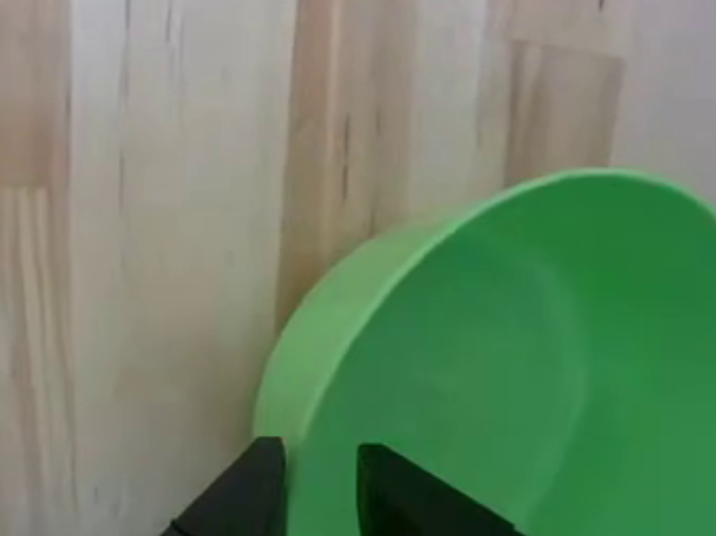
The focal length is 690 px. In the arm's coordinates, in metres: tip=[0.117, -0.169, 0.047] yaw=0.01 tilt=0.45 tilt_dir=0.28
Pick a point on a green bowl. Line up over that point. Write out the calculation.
Green bowl: pixel (530, 342)
Going straight down, the gripper lands at: (212, 391)
Error right in the image: about 0.078 m
Error up in the image: about 0.006 m
Image right, in the arm's axes = (cos(yaw), sin(yaw)) = (cos(0.01), sin(0.01)) = (1.000, 0.010)
Image up, in the arm's axes = (-sin(yaw), cos(yaw)) = (-0.010, 1.000)
Move = error right * image right + error up * image up = 0.078 * (1.000, 0.010) + 0.006 * (-0.010, 1.000) = (0.078, 0.007) m
Goal = tip + move = (0.117, -0.169) + (0.078, 0.007) = (0.195, -0.162) m
Length of the move = sqrt(0.078^2 + 0.007^2) = 0.078 m
Lined up already (within 0.02 m)? 0.078 >= 0.02, so no
